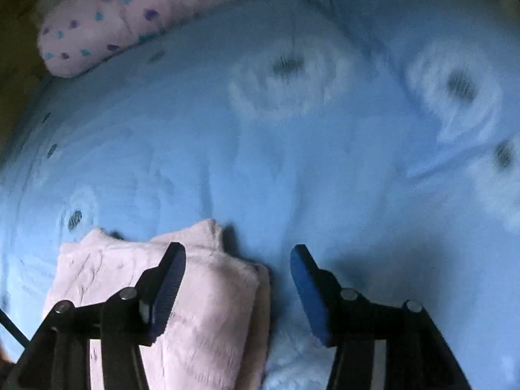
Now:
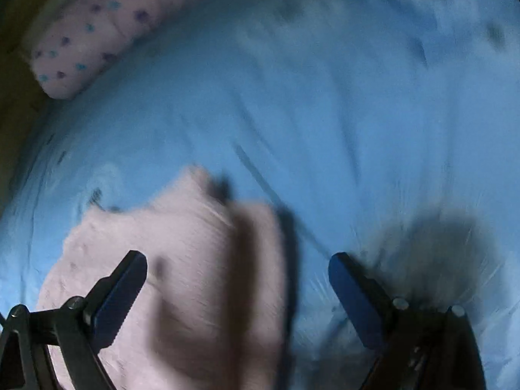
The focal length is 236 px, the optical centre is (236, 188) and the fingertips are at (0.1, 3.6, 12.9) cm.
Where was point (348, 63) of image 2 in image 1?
[322, 151]
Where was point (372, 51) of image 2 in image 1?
[353, 148]
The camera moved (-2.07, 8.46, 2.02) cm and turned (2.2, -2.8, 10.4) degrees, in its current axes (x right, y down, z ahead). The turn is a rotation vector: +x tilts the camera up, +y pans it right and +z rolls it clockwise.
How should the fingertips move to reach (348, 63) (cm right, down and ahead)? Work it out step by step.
Match in image 1: (322, 151)
Lens distortion: too large to triangulate
Estimated depth: about 18.0 cm
Right of the camera: about 10.5 cm
Down from the camera: about -11.7 cm
From the fingertips = (right, down, depth) - fingertips = (10.5, -11.7, 18.0) - (0.1, 3.6, 12.9) = (10.4, -15.3, 5.1) cm
Between the fingers? no
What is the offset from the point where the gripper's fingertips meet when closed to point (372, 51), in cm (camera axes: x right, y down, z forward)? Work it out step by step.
Match in image 1: (353, 148)
Lens distortion: too large to triangulate
Estimated depth: about 17.1 cm
Right of the camera: about 13.3 cm
Down from the camera: about -13.2 cm
From the fingertips = (right, down, depth) - fingertips = (13.3, -13.2, 17.1) - (0.1, 3.6, 12.9) = (13.2, -16.8, 4.2) cm
Between the fingers? no
